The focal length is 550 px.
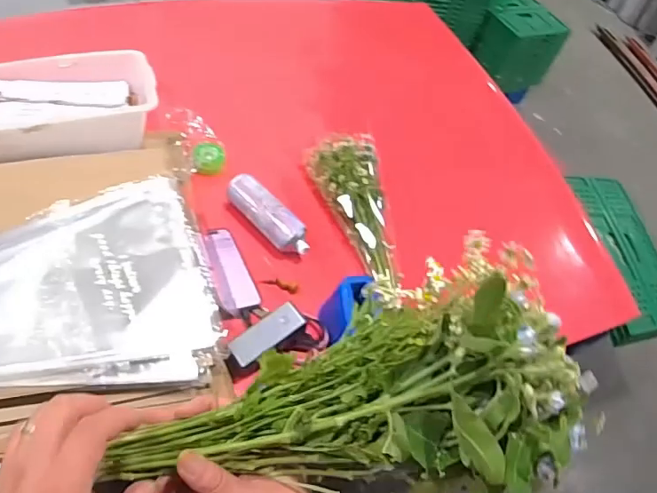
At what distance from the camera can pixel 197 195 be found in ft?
3.353

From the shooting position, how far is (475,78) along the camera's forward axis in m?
1.803

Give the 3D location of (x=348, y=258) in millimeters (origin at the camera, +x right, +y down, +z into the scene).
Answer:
(38, 23, 1049)

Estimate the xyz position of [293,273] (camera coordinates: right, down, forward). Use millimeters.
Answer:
(-63, 50, 994)

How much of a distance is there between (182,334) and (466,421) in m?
0.561

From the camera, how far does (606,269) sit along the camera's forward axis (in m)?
1.575

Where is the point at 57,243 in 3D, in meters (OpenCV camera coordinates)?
(-0.409, -0.010, 0.761)

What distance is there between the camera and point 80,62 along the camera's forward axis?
3.555 ft

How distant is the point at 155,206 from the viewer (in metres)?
0.851

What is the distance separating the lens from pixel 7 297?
27.22 inches

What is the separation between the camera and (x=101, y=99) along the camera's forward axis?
1.068 m

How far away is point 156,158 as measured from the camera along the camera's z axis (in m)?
0.961

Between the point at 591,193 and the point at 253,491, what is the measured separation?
193.3 cm

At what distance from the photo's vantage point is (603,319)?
5.299 feet
